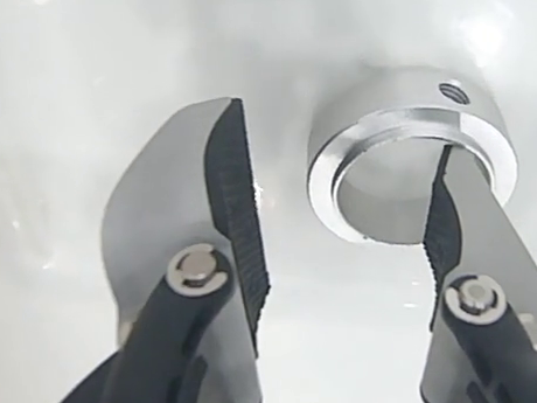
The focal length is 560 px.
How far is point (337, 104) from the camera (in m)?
0.127
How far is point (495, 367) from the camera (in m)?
0.078
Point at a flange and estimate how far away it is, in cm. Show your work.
Location: (379, 139)
Endpoints: (310, 198), (499, 110)
Span in pixels = √((499 − 310)² + (198 − 110)²) = 208 px
Physical span ≈ 4.7 cm
Distance = focal length × physical span / span in pixels = 560 × 4.7 / 208 = 12.7 cm
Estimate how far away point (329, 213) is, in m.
0.135
